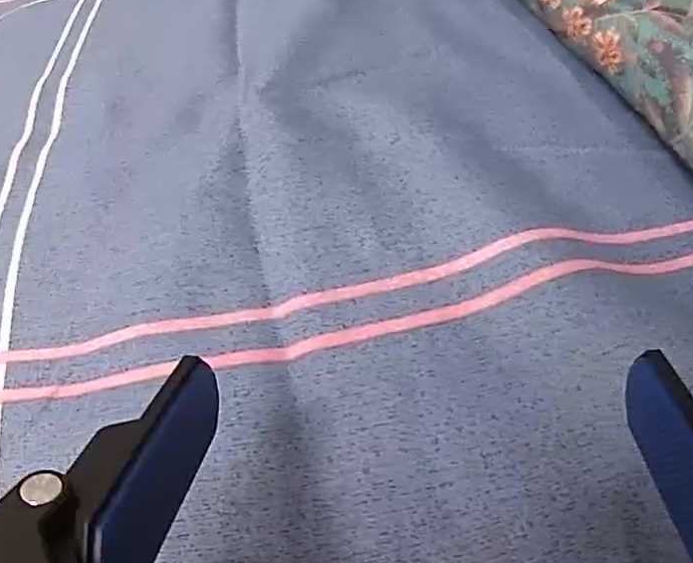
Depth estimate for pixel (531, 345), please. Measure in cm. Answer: 14.6 centimeters
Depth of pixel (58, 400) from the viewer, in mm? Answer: 149 millimeters
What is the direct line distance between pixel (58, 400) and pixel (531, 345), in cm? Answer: 12.3 centimeters
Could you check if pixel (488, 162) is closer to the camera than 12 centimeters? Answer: no
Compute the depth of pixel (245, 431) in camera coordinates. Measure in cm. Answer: 14.0 centimeters
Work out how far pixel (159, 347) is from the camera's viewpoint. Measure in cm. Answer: 15.7 centimeters
